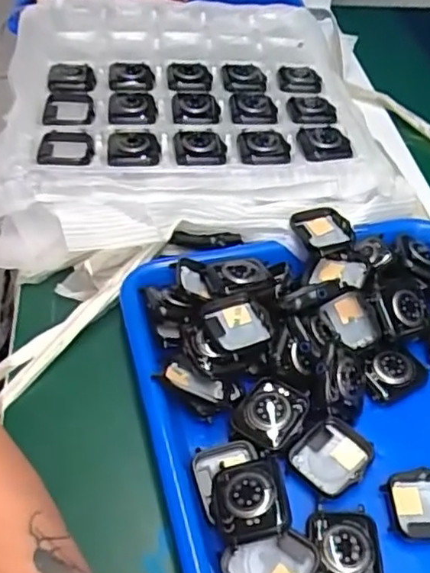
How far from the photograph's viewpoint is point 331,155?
18.04 inches

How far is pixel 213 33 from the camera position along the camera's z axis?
0.62 metres

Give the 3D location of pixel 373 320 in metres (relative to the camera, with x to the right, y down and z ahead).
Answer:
(0.101, 0.021, 0.382)

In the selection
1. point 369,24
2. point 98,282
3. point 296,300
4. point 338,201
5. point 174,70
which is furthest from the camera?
point 369,24

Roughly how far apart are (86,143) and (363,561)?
13.68 inches

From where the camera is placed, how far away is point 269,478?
1.029 ft

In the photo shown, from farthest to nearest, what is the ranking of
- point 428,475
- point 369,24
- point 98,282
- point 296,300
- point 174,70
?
1. point 369,24
2. point 174,70
3. point 98,282
4. point 296,300
5. point 428,475

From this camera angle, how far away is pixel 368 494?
1.068 ft

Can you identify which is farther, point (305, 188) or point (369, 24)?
point (369, 24)

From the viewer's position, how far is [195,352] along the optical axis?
1.202ft

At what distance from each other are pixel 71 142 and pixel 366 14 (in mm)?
573

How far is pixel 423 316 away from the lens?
1.291 ft

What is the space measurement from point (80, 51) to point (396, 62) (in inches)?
21.88

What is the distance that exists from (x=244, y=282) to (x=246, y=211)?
0.225ft

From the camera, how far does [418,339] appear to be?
15.40 inches

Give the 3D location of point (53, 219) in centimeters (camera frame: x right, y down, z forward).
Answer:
(-11.4, -4.7, 43.4)

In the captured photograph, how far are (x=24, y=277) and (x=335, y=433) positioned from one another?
0.797 ft

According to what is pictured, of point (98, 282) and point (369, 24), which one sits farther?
point (369, 24)

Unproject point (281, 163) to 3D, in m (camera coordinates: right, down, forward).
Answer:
(0.050, -0.092, 0.455)

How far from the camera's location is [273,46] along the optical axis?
0.60m

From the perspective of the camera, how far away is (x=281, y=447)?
334mm

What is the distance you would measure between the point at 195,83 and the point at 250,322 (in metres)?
0.25

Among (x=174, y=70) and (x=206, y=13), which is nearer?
(x=174, y=70)
